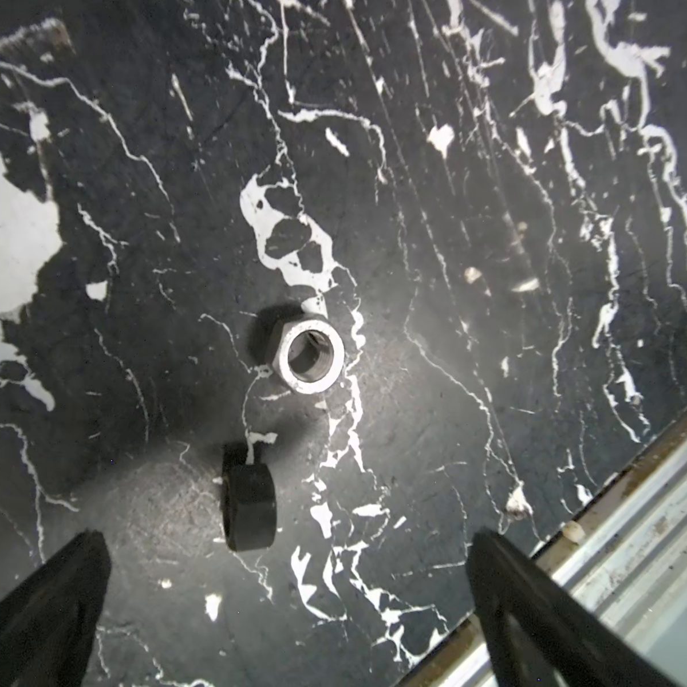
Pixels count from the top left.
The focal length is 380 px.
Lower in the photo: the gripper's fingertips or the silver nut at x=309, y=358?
the gripper's fingertips
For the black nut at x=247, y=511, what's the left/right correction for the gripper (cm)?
left by 1.3
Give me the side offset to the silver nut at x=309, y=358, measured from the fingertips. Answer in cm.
right by 0.6
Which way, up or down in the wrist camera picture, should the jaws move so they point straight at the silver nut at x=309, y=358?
up
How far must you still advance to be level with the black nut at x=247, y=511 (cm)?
1.8
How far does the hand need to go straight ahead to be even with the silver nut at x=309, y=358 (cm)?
5.7
